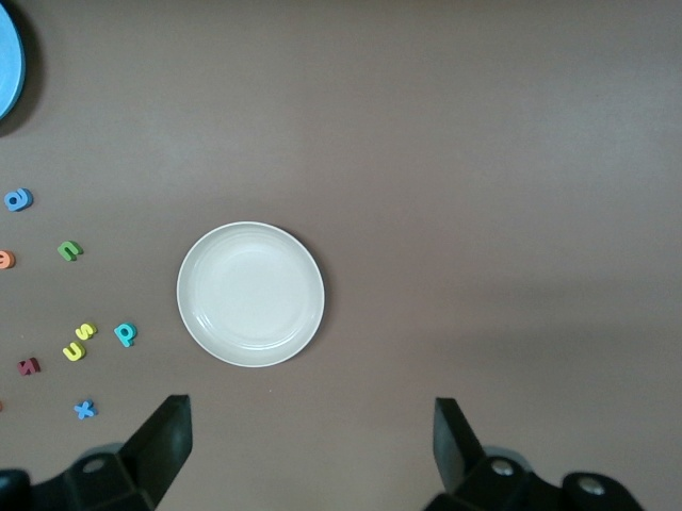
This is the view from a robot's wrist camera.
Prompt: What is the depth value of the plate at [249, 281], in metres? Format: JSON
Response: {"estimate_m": 0.56}

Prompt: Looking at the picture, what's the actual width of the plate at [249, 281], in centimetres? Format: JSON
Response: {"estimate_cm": 20}

